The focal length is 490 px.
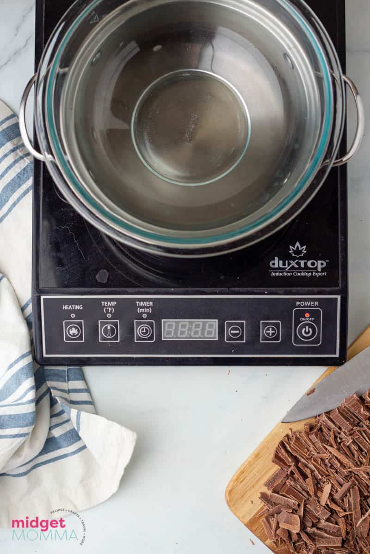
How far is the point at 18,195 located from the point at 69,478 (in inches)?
15.5

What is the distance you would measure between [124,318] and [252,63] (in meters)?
0.34

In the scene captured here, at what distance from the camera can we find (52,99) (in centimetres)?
53

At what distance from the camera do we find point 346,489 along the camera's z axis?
61 cm

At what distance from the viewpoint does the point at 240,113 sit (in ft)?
1.85

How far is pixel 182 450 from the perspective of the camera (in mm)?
688

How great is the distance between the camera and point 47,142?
52 centimetres

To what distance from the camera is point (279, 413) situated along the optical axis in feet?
2.24

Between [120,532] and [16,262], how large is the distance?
41 centimetres

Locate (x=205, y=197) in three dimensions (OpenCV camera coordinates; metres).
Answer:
(0.02, -0.09, 0.56)

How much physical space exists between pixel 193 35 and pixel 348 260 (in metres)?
0.35

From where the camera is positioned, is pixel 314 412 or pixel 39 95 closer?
pixel 39 95

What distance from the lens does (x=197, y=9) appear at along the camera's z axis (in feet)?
1.83

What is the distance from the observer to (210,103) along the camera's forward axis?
56 centimetres

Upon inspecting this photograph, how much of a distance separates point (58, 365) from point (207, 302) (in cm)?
21

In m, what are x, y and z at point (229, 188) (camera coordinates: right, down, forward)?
(0.05, -0.10, 0.56)

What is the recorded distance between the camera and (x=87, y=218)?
51cm

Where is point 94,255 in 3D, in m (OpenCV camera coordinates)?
(-0.11, -0.03, 0.59)

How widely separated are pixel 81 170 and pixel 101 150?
0.04 m

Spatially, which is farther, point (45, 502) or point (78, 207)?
point (45, 502)
